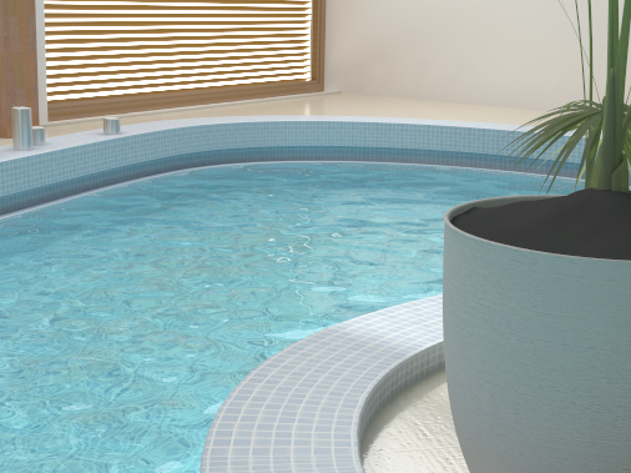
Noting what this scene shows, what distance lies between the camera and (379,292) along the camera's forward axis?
5.09m

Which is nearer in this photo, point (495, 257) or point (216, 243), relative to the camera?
point (495, 257)

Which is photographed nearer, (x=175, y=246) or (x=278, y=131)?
(x=175, y=246)

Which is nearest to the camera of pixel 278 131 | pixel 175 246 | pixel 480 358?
pixel 480 358

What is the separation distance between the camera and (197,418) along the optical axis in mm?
3568

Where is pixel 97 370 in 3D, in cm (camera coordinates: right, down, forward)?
(-77, 48, 401)

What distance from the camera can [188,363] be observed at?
409cm

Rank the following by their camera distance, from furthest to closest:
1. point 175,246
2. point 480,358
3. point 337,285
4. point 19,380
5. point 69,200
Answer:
point 69,200 → point 175,246 → point 337,285 → point 19,380 → point 480,358

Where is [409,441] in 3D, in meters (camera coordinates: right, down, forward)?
(0.24, 0.51, 2.76)

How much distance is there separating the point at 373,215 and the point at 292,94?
5.13 m

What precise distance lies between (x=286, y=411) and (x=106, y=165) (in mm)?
5004

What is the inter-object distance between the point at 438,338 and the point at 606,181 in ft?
3.97

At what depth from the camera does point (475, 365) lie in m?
2.13

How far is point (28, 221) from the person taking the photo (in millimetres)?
6459

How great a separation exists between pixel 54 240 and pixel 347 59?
6586mm

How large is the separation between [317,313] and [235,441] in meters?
2.21

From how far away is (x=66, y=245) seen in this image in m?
5.90

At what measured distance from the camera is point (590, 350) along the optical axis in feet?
6.45

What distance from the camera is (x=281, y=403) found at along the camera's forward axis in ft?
9.11

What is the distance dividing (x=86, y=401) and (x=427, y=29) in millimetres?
8444

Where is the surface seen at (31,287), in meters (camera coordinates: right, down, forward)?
(-1.27, 0.23, 5.07)

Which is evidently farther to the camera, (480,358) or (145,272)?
(145,272)

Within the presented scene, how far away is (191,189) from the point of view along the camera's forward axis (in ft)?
24.9
